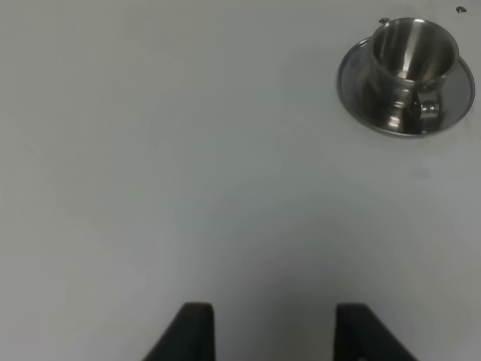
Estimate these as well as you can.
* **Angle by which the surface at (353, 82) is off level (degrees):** 34
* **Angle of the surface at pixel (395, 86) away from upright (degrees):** 6
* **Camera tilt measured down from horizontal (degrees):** 58
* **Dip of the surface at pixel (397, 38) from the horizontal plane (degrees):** 51
